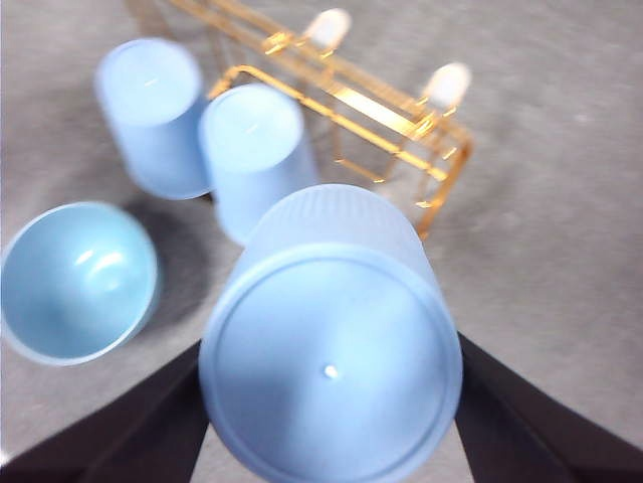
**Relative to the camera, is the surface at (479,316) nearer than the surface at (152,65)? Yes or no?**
No

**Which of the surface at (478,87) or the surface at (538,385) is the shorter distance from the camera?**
The surface at (538,385)

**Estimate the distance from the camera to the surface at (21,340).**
324 millimetres

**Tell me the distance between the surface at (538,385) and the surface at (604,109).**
248 millimetres

